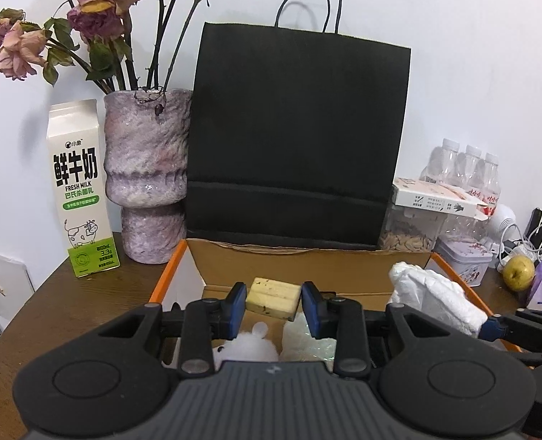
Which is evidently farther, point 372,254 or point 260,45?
point 372,254

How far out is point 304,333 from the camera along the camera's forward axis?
209 mm

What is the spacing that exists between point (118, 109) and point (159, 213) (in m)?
0.15

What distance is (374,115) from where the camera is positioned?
0.916ft

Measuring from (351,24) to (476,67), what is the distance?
26.6 centimetres

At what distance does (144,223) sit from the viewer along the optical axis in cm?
33.5

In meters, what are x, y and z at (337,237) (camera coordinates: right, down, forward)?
(0.087, 0.023, 0.342)

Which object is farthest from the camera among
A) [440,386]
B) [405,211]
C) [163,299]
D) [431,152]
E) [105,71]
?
[431,152]

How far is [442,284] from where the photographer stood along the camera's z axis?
0.493 ft

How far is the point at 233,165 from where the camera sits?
12.27 inches

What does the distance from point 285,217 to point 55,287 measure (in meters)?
0.34

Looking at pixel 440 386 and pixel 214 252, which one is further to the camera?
pixel 214 252

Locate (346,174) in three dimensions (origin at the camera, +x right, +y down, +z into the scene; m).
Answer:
(0.091, -0.055, 0.310)

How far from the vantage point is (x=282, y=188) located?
12.65 inches

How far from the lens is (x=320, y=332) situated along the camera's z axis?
99 millimetres

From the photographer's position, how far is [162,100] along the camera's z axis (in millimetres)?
269

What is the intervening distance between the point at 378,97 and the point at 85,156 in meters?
0.36

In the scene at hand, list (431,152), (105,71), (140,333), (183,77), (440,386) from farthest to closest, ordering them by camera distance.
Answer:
(431,152), (183,77), (105,71), (140,333), (440,386)

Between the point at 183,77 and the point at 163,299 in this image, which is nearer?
the point at 163,299

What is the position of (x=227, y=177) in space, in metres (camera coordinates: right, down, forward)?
(-0.052, -0.051, 0.317)

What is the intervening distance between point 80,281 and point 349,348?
1.213 feet

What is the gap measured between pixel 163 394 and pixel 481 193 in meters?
0.56

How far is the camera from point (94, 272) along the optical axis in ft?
1.04
